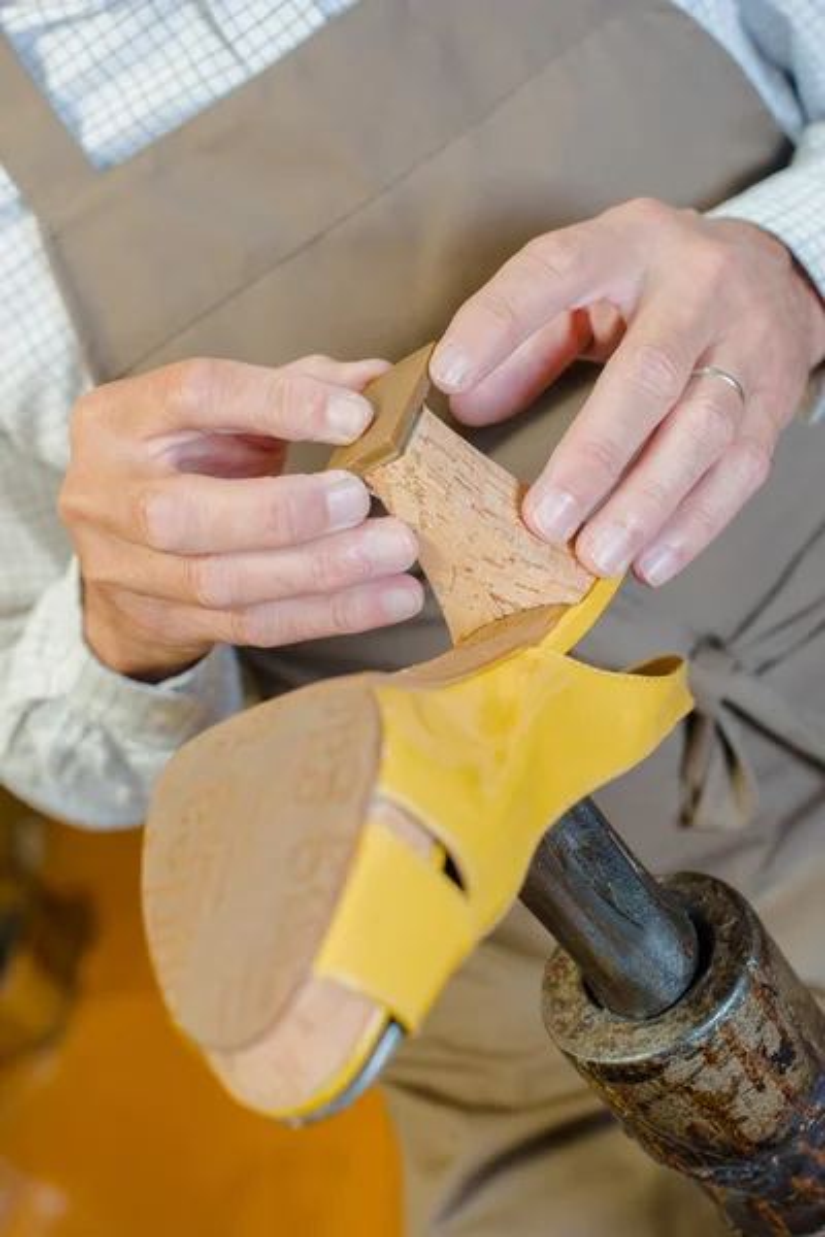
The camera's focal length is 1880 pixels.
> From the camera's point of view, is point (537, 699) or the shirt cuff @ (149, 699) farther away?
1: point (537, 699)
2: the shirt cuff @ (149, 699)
2
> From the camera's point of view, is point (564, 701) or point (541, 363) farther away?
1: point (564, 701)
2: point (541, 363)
2
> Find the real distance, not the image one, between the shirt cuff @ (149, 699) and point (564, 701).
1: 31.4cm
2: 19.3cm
2
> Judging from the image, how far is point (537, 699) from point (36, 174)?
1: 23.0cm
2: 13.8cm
1
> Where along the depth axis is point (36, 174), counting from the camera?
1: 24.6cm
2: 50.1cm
2
